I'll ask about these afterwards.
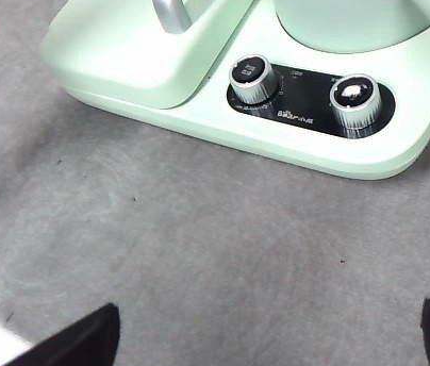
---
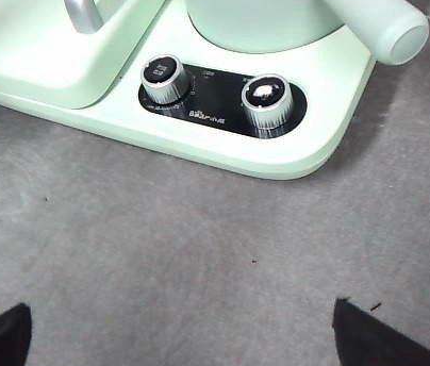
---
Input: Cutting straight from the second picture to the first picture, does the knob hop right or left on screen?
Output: right
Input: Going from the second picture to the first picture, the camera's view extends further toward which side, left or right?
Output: left
